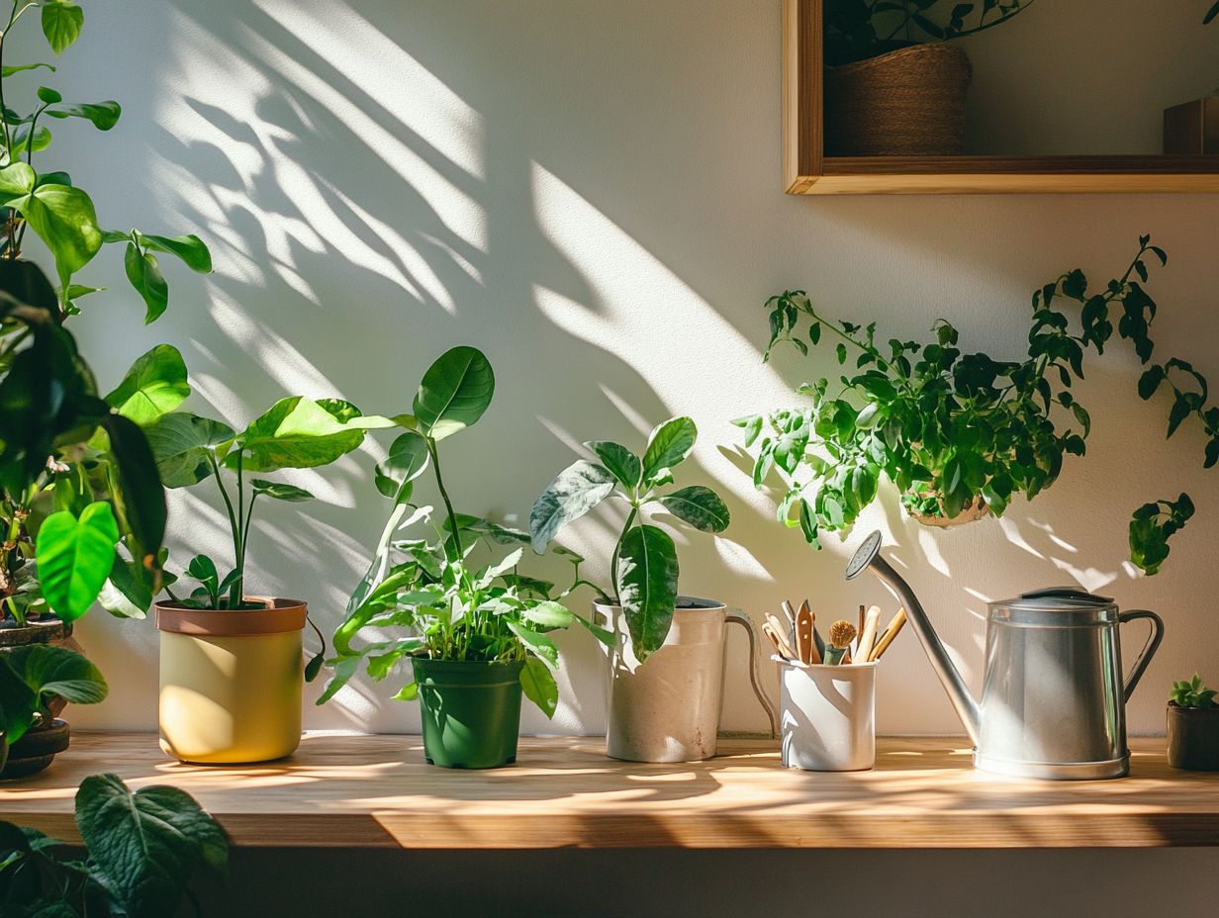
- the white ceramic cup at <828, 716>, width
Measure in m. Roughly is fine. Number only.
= 0.1
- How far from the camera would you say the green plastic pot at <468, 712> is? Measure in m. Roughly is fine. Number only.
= 1.6
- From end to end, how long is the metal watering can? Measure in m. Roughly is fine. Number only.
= 0.3
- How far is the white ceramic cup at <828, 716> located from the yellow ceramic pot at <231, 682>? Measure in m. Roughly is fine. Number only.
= 0.6
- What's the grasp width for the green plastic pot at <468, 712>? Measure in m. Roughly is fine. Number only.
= 0.1
